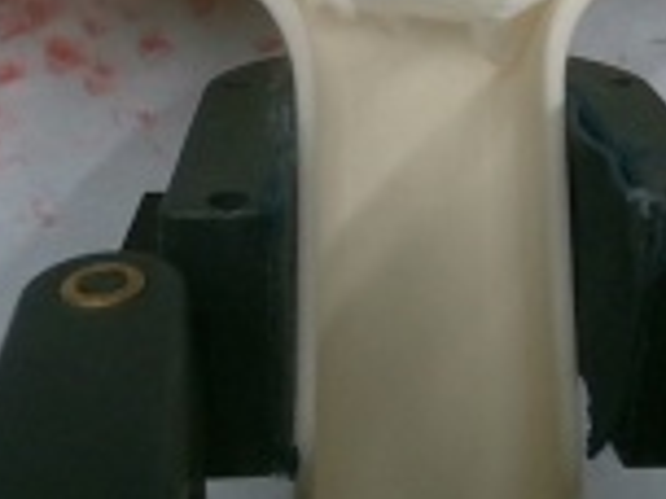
Where along the depth axis is the surface at (348,177), counting from the camera?
10 cm

How much distance lies between the surface at (67,216) and the surface at (414,291), point to point?
4 cm

Tell me the distance from the viewpoint to the surface at (120,89).
11 cm

What distance separates the surface at (497,19) from the camera?
10 cm

the depth at the surface at (563,347)?
9 cm

